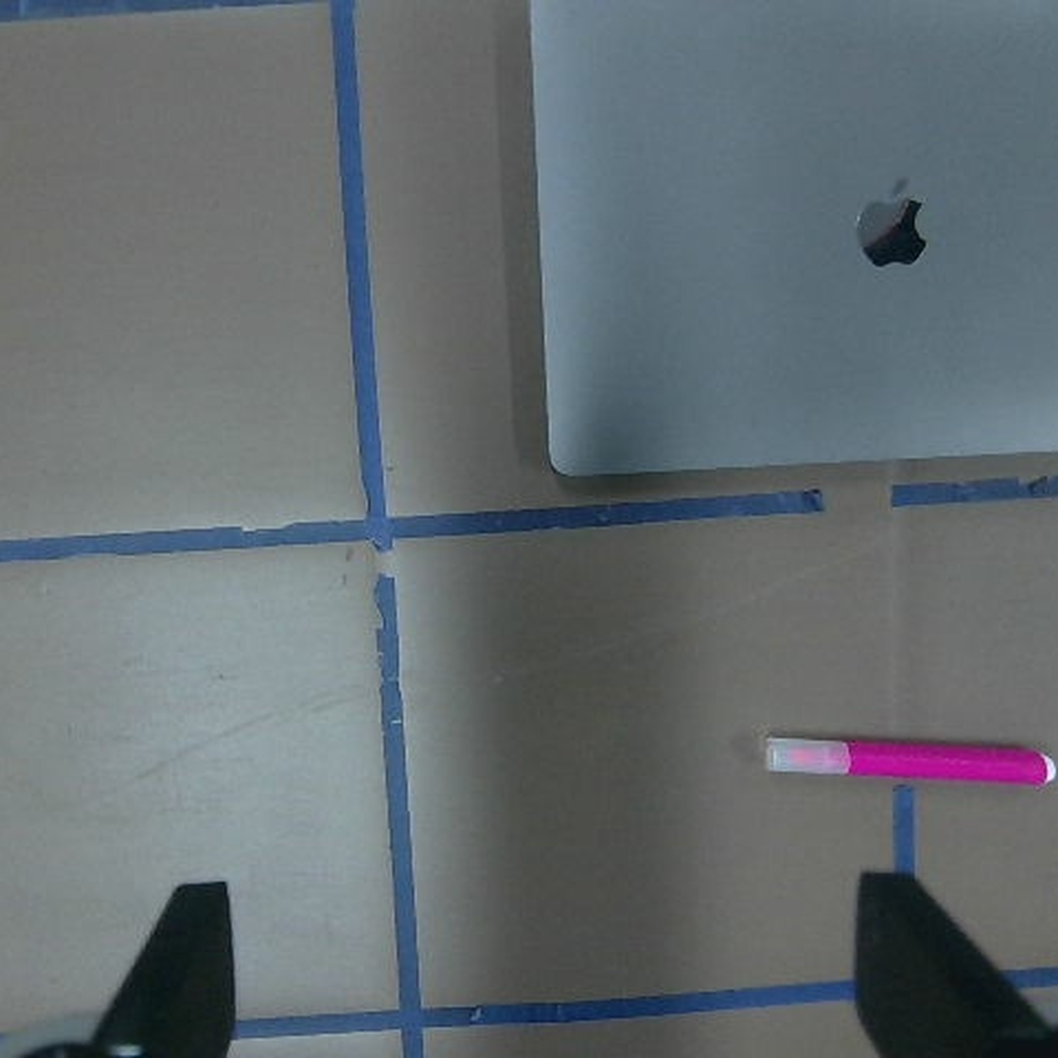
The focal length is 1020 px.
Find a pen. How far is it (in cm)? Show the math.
Position in the image: (907, 763)
Opposite edges: (765, 756), (1053, 766)
Span in pixels = sqrt((1053 - 765)^2 + (766 - 756)^2) = 288 px
Physical span ≈ 13.4 cm
Depth = focal length * physical span / span in pixels = 1020 * 13.4 / 288 = 47.5 cm
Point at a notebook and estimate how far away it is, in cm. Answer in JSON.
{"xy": [807, 289], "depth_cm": 45.2}
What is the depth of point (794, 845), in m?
0.488
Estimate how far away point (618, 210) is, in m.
0.447
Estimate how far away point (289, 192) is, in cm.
45.4
